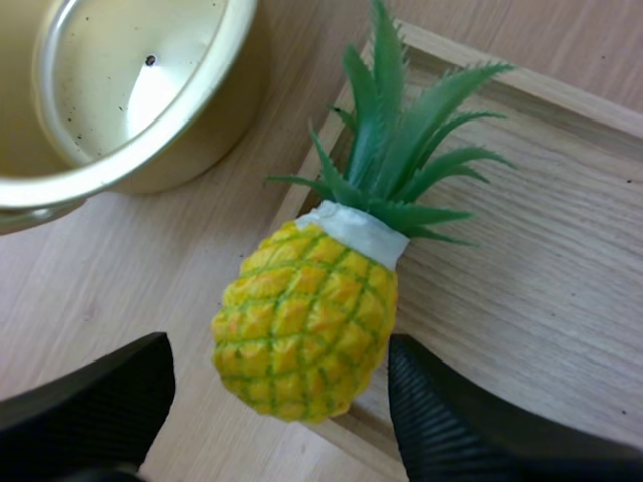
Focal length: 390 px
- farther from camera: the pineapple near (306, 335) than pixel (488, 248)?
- nope
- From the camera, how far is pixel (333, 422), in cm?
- The camera sees pixel (333, 422) at a depth of 15.1cm.
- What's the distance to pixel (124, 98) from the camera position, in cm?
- Pixel (124, 98) sits 20.0cm from the camera.
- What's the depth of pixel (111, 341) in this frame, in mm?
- The distance between the lens and pixel (111, 341) is 196mm.
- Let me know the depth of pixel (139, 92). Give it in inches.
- Pixel (139, 92) has a depth from the camera of 7.8in.
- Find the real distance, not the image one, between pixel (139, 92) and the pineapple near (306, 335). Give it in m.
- Going straight from pixel (139, 92) to the pineapple near (306, 335) covers 0.163m.
